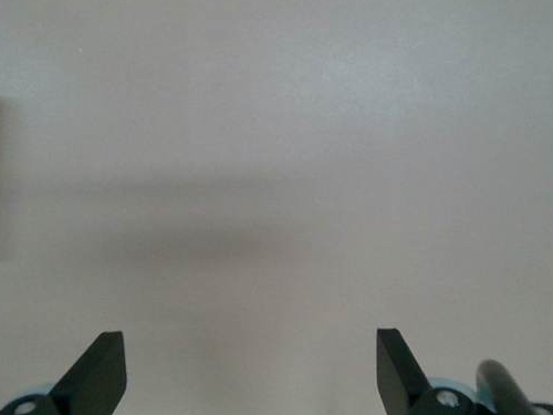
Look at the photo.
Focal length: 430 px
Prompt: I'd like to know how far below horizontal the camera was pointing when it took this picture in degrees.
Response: 79

